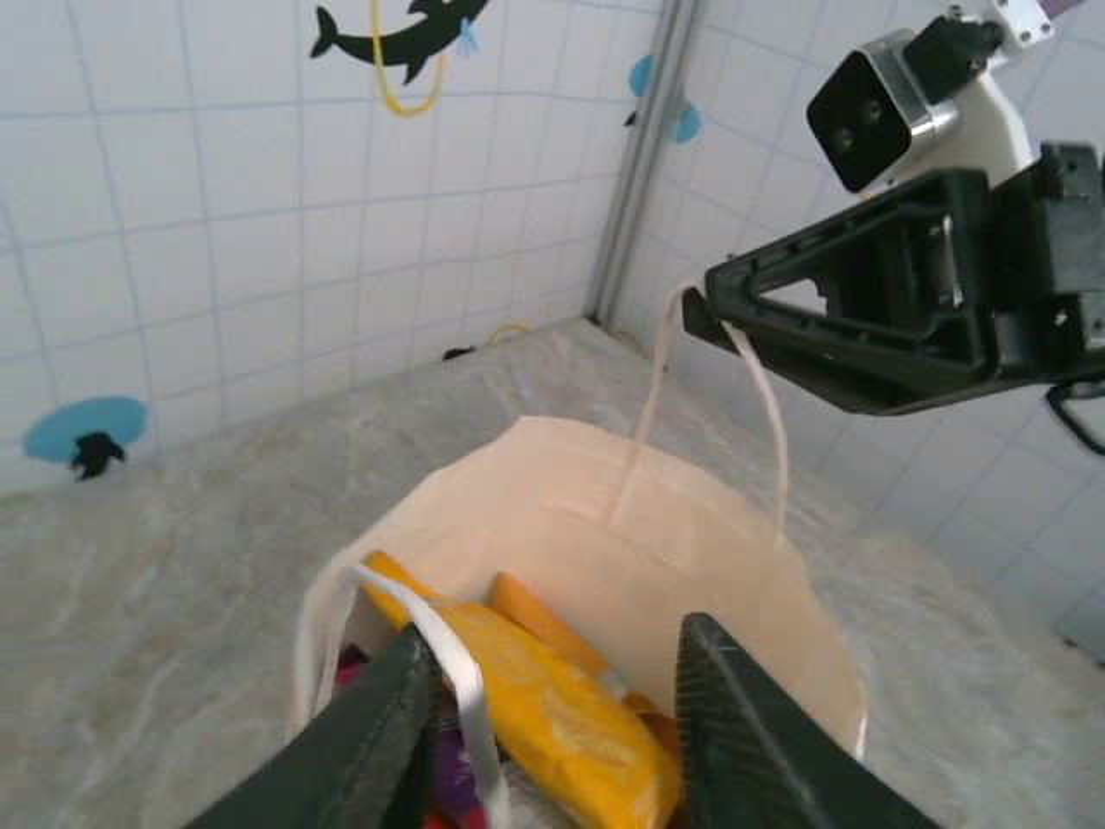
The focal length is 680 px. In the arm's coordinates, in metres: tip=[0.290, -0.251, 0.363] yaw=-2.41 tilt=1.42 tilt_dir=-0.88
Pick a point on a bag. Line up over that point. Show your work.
Bag: at (618, 534)
Where the gripper would land: below the image
Gap right in the image ≈ 0.063 m
Gap up in the image ≈ 0.175 m
Image right, in the arm's axes = (cos(yaw), sin(yaw)) = (cos(-2.41), sin(-2.41)) = (-0.744, -0.668)
Image up, in the arm's axes = (-sin(yaw), cos(yaw)) = (0.668, -0.744)
Move = gap right × image right + gap up × image up = 0.063 × (-0.744, -0.668) + 0.175 × (0.668, -0.744) = (0.070, -0.172) m
Goal = tip + move = (0.290, -0.251) + (0.070, -0.172) = (0.360, -0.423) m
Length of the move = √(0.070² + (-0.172)²) = 0.186 m
Lined up before moving (within 0.02 m)? 0.186 ≥ 0.02, so no
